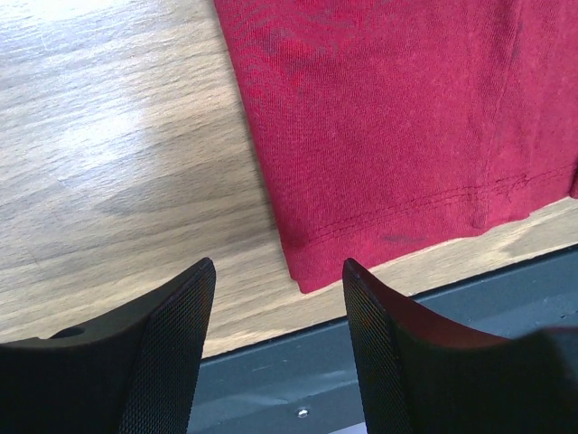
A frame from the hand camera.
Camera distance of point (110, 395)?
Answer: 6.4 centimetres.
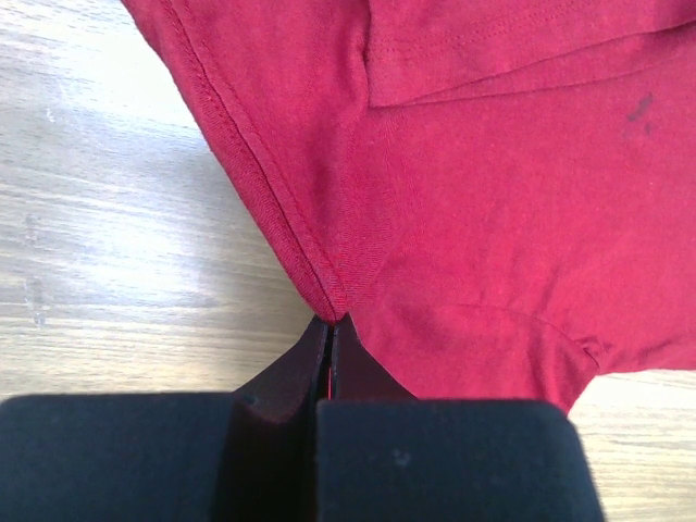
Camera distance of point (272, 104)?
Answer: 17.4 centimetres.
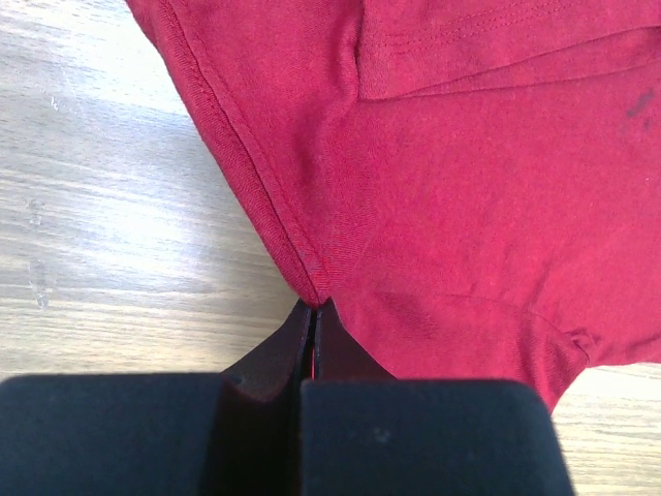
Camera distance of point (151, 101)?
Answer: 17.4 centimetres.
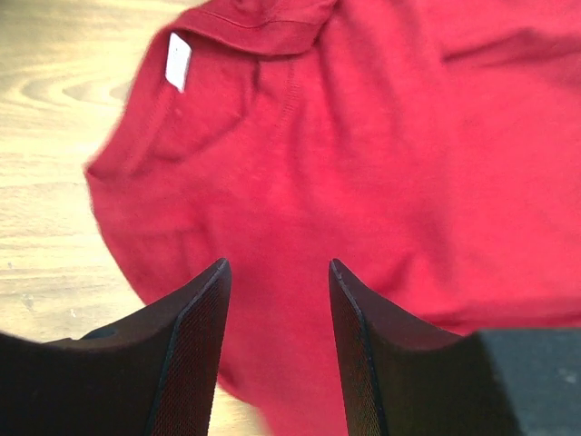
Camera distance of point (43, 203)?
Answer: 21.6 centimetres.
